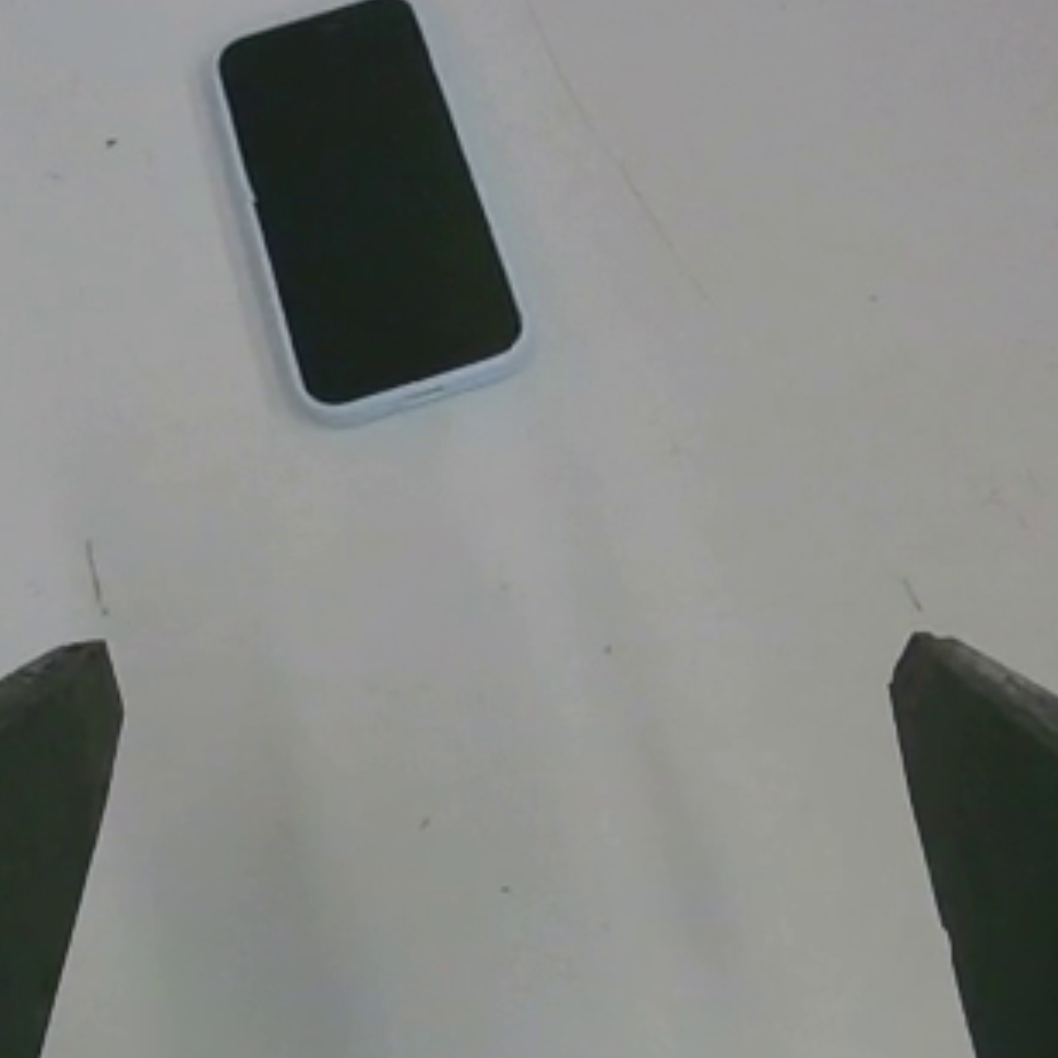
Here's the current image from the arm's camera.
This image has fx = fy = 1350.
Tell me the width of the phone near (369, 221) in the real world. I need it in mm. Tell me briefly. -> Approximately 72 millimeters.
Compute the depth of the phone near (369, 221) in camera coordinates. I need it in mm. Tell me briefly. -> Depth: 428 millimeters.
